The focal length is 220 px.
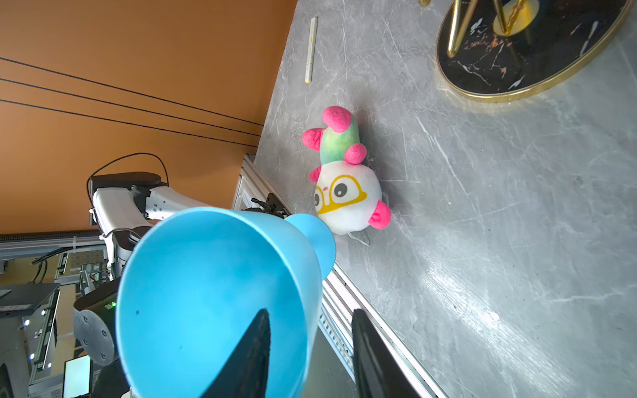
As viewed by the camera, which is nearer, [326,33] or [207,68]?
[326,33]

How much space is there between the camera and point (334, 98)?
0.457m

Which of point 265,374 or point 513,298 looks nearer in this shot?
point 265,374

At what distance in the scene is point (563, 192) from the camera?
0.721 ft

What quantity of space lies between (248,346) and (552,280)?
304 millimetres

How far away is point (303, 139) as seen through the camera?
0.413 m

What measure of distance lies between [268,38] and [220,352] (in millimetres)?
703

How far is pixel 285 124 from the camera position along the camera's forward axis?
1.922 feet

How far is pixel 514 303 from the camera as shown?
0.244 m

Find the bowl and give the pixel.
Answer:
(206, 292)

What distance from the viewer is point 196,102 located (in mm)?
607

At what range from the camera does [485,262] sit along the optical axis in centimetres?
26.4

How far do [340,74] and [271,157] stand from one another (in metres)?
0.285

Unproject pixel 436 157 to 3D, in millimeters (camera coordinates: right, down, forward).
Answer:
(173, -45, 307)

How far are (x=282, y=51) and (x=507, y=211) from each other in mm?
658

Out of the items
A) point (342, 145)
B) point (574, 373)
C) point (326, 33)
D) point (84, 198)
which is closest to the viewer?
point (574, 373)

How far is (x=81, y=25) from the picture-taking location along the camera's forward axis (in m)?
0.434

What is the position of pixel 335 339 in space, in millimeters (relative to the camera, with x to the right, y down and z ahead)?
(47, 267, 434)
